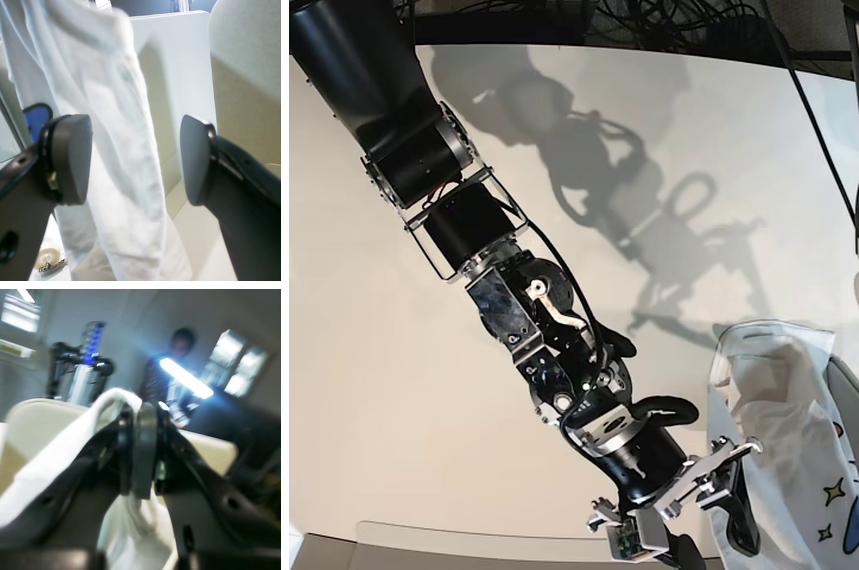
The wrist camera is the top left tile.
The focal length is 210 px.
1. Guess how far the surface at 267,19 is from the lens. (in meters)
It's roughly 0.371 meters from the lens.
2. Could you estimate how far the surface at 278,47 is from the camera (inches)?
About 15.0 inches.
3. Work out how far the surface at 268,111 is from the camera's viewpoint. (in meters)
I'd say 0.446 meters.
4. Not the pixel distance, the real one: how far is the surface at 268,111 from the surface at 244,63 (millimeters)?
114 millimeters or so.
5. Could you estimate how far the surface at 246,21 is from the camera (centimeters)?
39.8 centimeters, roughly.
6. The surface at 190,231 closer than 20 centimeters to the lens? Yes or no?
no
